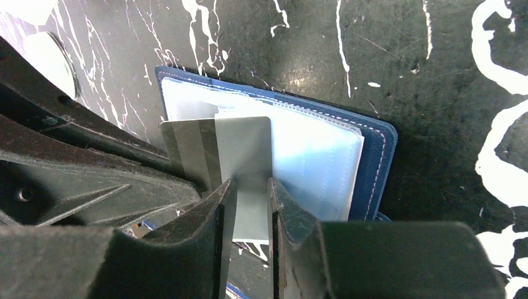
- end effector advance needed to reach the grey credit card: 1.3 cm
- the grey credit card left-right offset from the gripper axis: left: 1.7 cm
